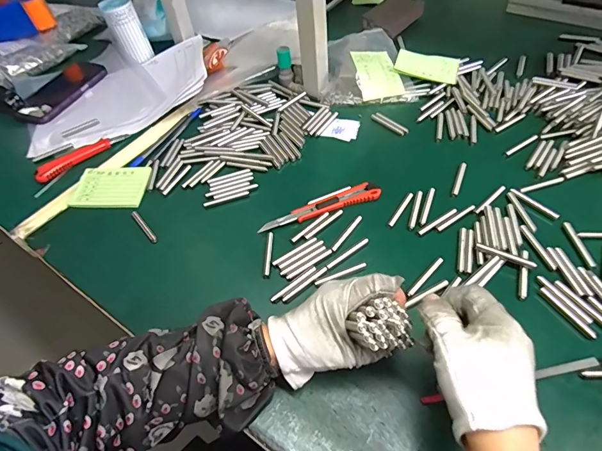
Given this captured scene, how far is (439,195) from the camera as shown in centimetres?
47.9

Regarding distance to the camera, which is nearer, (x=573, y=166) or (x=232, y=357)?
(x=232, y=357)

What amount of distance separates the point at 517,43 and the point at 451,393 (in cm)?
69.4

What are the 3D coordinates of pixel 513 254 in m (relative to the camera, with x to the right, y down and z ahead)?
(0.226, 0.030, 0.414)

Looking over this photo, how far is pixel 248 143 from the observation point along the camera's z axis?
564 millimetres

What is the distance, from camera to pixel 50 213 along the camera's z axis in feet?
1.704

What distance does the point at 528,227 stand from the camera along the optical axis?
1.438ft

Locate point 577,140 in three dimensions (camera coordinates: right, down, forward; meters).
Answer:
(0.366, -0.112, 0.517)

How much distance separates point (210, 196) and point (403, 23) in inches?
20.80

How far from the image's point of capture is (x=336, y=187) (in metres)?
0.498

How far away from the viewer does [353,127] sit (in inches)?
22.84

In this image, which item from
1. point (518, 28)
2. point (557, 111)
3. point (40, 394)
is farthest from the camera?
point (518, 28)

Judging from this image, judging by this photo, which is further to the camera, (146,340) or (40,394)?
(146,340)

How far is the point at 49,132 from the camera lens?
65.3 cm

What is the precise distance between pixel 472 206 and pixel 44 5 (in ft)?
3.012

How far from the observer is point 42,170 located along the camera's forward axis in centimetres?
55.9

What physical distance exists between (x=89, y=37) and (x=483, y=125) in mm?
851

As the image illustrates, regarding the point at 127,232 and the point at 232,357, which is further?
the point at 127,232

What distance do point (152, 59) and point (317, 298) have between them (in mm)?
651

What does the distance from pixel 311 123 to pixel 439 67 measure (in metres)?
0.237

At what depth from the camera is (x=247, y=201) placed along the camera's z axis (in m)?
0.502

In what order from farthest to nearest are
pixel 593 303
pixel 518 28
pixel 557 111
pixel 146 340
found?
1. pixel 518 28
2. pixel 557 111
3. pixel 593 303
4. pixel 146 340

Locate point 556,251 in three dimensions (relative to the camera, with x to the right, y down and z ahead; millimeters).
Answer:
(271, 28, 415)
